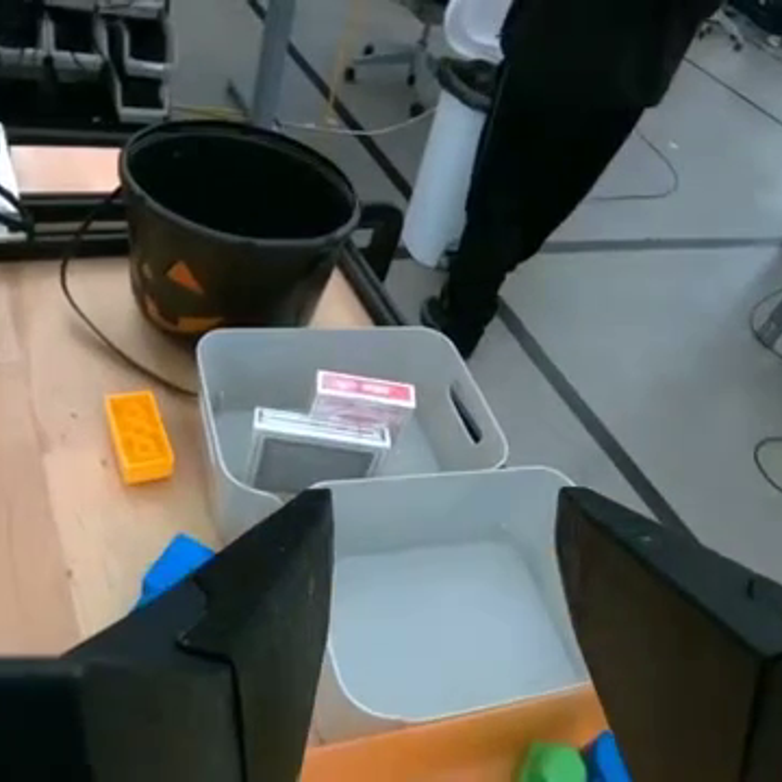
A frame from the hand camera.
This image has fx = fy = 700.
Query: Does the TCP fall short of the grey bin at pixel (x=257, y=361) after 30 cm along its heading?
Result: Yep.
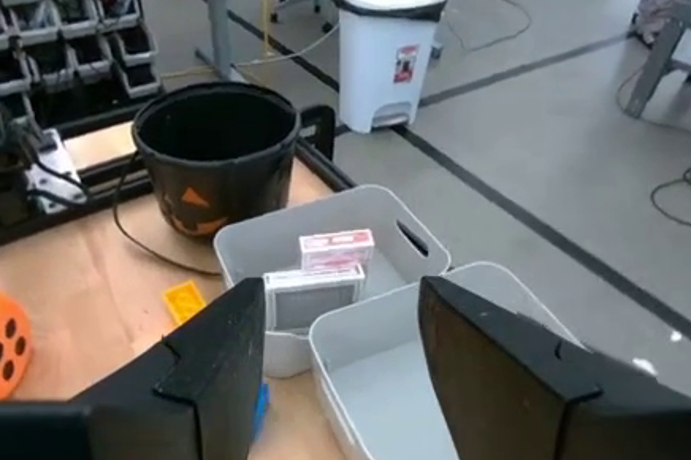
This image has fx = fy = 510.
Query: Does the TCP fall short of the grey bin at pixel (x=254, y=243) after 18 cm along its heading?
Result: Yep.
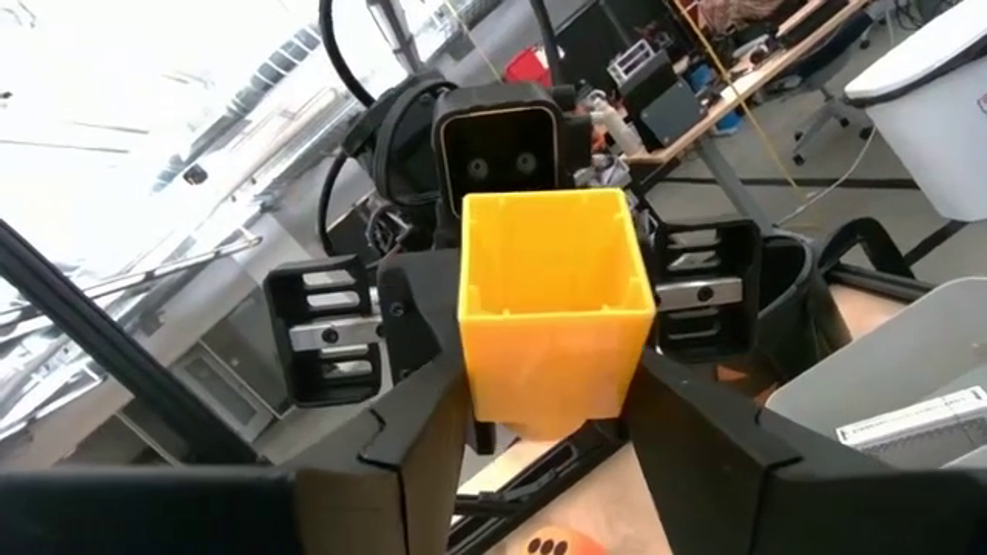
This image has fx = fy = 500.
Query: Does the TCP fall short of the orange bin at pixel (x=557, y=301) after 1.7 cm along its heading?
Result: Nope.
